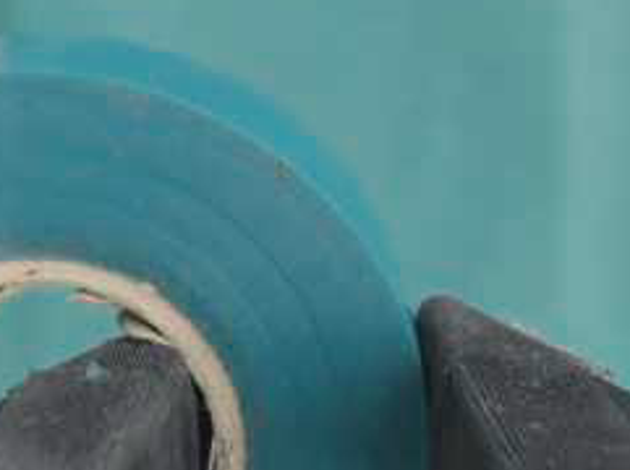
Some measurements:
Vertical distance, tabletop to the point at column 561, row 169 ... 0.00 m
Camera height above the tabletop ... 0.39 m
